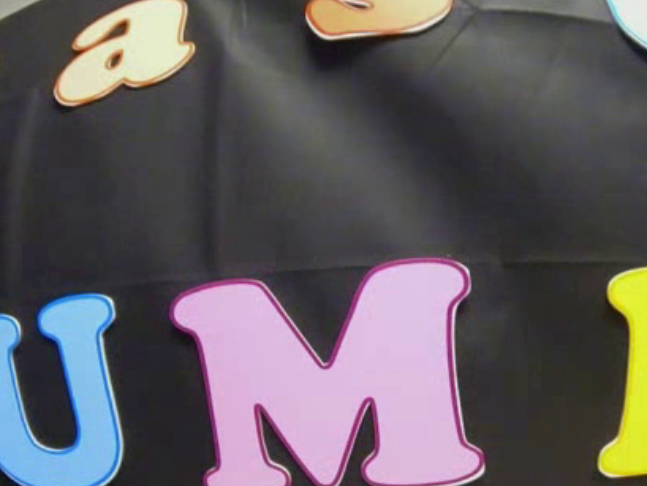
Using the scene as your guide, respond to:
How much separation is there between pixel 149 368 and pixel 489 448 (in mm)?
480

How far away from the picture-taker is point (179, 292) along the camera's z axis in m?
0.671

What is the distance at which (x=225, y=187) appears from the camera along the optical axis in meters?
0.682

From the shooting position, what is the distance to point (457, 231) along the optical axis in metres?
0.615

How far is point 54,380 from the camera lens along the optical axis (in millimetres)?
687

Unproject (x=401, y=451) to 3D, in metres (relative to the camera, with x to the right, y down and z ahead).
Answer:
(0.096, 0.300, 0.589)

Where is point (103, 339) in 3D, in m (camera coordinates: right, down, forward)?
(-0.324, 0.139, 0.681)

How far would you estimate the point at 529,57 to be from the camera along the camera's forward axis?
0.619 metres

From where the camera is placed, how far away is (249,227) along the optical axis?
668 millimetres

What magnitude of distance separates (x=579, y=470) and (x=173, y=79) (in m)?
0.862

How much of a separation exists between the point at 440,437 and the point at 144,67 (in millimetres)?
772

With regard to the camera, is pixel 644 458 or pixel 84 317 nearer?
pixel 644 458

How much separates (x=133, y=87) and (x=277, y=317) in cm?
47.5

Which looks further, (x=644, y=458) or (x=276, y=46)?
(x=276, y=46)

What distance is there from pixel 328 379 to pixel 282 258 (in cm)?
18.4

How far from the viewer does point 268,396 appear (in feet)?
2.050

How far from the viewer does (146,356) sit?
0.665 m

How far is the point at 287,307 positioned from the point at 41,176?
1.598 feet

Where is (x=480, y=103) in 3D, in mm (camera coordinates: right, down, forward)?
(192, -216, 624)

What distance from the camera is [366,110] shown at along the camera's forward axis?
0.666 metres
